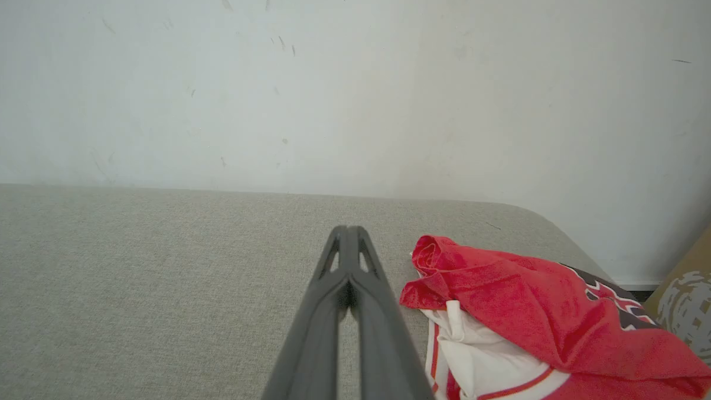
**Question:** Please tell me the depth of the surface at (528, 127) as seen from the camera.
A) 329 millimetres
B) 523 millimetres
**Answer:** B

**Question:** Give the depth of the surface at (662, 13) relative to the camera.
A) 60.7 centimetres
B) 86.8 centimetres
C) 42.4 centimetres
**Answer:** C

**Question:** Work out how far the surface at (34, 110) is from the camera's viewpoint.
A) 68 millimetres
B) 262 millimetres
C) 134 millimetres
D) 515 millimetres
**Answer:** D

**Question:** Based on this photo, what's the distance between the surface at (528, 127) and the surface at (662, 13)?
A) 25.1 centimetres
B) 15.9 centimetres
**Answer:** A

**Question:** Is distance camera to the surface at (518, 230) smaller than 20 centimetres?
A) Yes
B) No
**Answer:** B

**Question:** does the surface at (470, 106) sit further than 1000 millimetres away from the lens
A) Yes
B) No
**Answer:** B

